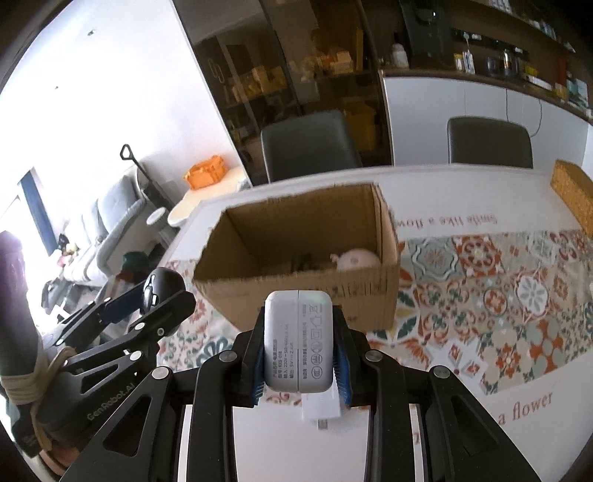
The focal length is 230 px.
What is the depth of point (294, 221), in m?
0.35
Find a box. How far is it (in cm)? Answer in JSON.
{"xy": [256, 246], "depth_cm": 39.3}
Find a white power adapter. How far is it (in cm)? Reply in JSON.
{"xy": [299, 318], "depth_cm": 8.6}
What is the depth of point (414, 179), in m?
0.52
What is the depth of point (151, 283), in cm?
14.5
